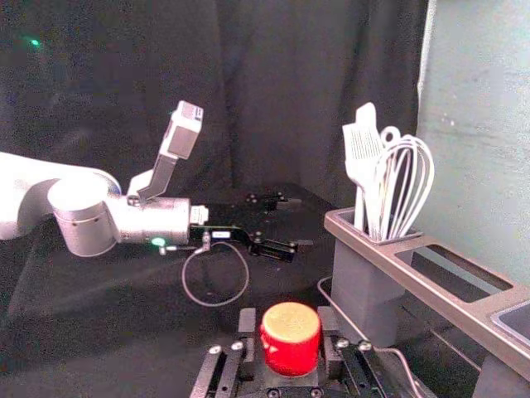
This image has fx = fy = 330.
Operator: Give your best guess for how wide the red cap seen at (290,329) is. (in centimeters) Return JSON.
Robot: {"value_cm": 2.5}
